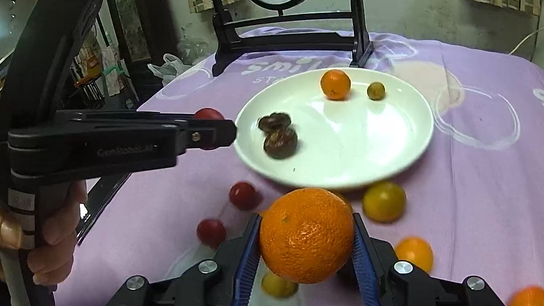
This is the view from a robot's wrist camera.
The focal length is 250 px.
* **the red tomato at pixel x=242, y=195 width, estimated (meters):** 0.033
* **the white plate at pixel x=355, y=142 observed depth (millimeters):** 304
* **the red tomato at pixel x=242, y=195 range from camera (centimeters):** 25.3
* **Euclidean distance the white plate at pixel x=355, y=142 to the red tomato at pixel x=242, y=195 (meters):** 0.149
